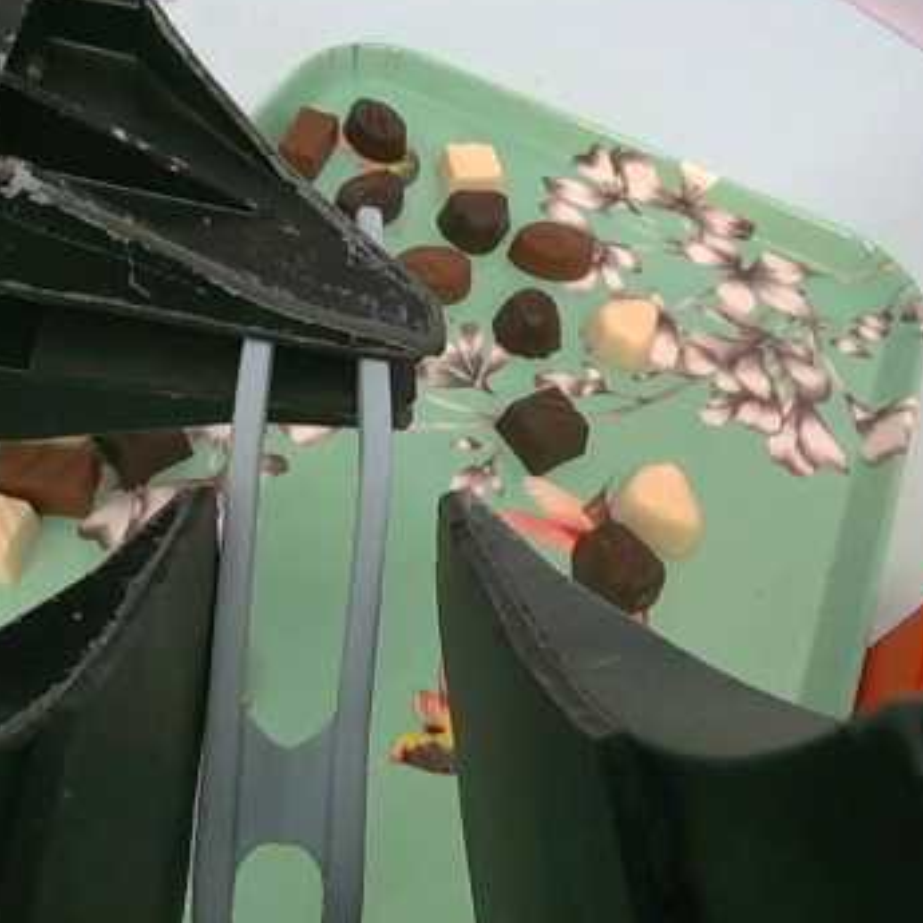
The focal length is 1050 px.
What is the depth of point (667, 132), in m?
0.535
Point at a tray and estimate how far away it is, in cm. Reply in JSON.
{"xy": [782, 402], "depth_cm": 42.7}
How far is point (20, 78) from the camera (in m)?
0.160
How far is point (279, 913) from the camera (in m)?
0.290
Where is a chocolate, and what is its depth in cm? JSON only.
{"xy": [544, 429], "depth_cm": 38.3}
